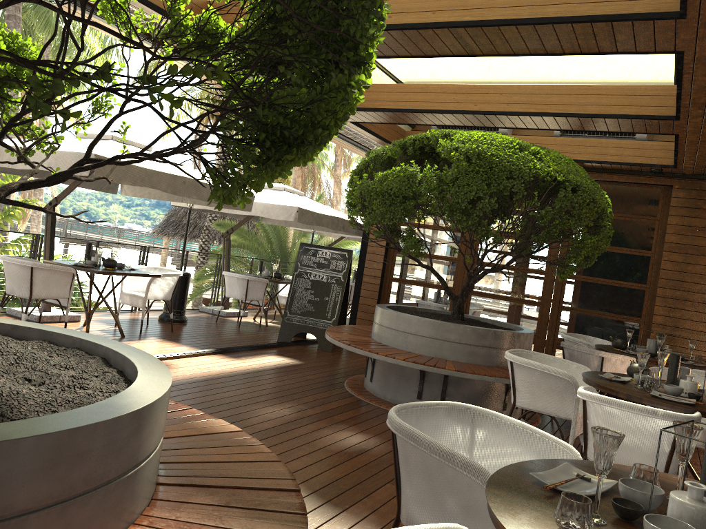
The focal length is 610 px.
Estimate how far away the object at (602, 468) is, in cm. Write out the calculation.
Edges: (603, 426), (605, 525)
Actual span ≈ 25.2 cm
Apparent span = √((605 − 603)² + (525 − 426)²) = 99 px
Depth = focal length × actual span ÷ apparent span = 610 × 25.2 ÷ 99 = 155.3 cm
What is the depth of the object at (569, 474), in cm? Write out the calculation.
Edges: (530, 474), (617, 482)
Actual span ≈ 25.5 cm
Apparent span = √((617 − 530)² + (482 − 474)²) = 87 px
Depth = focal length × actual span ÷ apparent span = 610 × 25.5 ÷ 87 = 178.8 cm
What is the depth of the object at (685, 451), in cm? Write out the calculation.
Edges: (676, 423), (682, 489)
Actual span ≈ 19.5 cm
Apparent span = √((682 − 676)² + (489 − 423)²) = 66 px
Depth = focal length × actual span ÷ apparent span = 610 × 19.5 ÷ 66 = 180.2 cm
